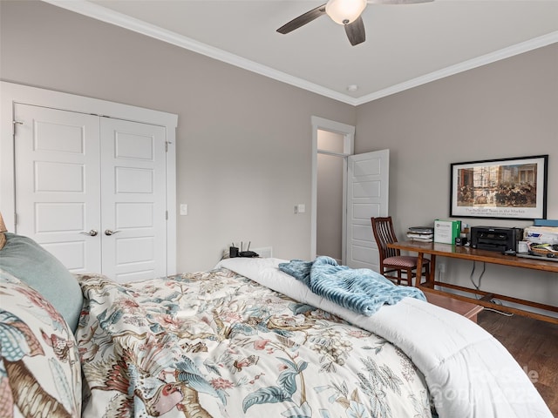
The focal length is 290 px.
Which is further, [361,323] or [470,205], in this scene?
[470,205]

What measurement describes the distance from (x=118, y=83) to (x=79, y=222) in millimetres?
1389

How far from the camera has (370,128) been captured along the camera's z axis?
4.73m

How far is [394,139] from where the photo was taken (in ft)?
14.5

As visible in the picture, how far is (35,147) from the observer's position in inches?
95.0

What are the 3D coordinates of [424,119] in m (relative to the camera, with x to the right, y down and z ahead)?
(2.05, -1.26, 4.05)

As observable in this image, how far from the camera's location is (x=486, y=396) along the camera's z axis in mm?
940

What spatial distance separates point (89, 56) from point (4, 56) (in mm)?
599

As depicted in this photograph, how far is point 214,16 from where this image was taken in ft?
9.04

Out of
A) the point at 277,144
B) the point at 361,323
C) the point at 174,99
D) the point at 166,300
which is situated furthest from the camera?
the point at 277,144

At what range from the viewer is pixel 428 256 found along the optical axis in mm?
4027

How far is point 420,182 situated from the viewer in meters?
4.11

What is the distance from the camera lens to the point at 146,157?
9.69 ft

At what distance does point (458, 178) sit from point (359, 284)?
122 inches

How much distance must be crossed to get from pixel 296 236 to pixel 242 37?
8.56 ft

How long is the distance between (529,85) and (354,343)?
3.78 metres

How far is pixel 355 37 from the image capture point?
2.46 m

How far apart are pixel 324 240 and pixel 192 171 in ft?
11.0

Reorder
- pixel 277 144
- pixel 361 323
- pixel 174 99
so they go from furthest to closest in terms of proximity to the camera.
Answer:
pixel 277 144 > pixel 174 99 > pixel 361 323

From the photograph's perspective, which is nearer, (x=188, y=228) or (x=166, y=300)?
(x=166, y=300)

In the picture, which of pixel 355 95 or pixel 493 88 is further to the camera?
pixel 355 95

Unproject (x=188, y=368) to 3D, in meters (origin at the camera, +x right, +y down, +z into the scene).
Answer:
(-0.25, 0.44, 0.80)

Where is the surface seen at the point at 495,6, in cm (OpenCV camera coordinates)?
(194, -181, 257)
